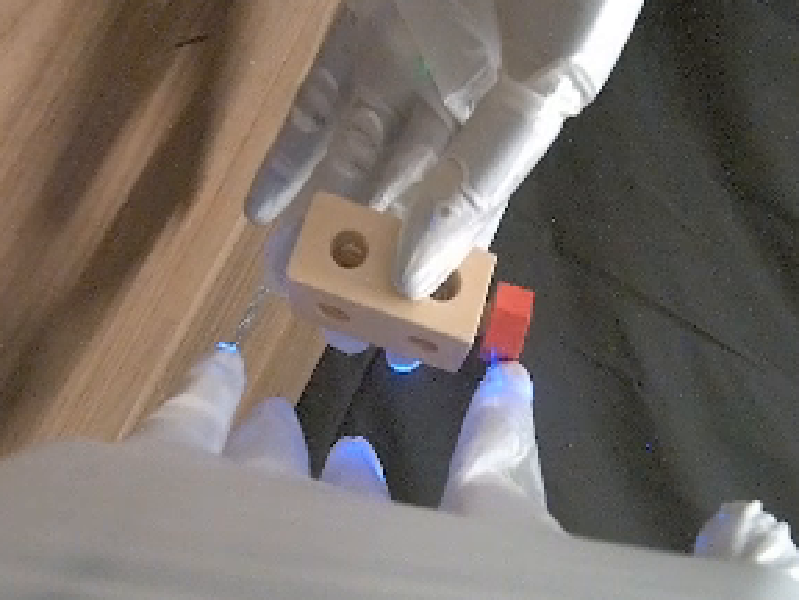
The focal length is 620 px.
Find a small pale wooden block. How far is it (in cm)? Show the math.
Position in the image: (370, 273)
Edges: (296, 250), (481, 319)
Size in the image = sqrt((481 - 296)^2 + (319 - 250)^2) = 197 px
True size ≈ 6.1 cm
Depth = focal length * true size / size in the image = 620 * 6.1 / 197 = 19.2 cm
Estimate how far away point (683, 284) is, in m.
0.736
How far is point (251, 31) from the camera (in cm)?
28.0
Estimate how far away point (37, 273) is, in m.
0.221
